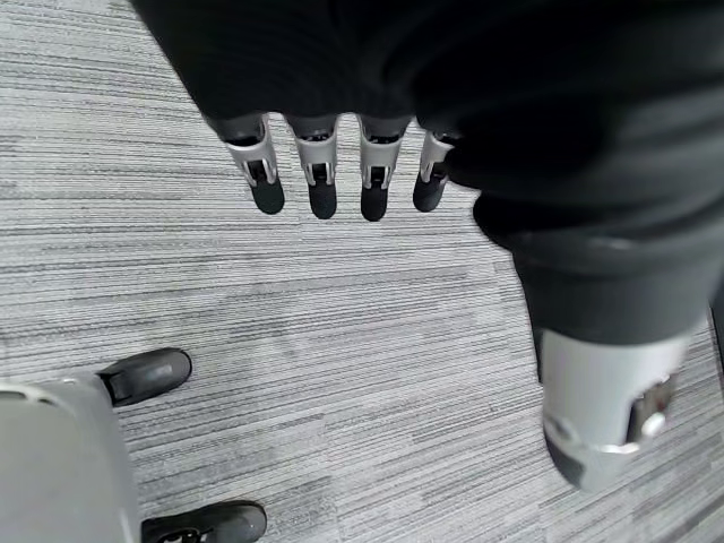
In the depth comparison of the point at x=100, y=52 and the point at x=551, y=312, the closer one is the point at x=551, y=312.
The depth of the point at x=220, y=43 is 2.4 inches.
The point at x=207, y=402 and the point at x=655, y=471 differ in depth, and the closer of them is the point at x=207, y=402.
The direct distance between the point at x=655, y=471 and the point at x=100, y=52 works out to 63.6 inches.
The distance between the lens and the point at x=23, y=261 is 19.3 inches.
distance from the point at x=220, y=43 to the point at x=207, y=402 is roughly 23.2 inches
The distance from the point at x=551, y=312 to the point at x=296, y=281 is 23.8 inches.
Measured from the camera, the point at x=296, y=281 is 25.2 inches away.
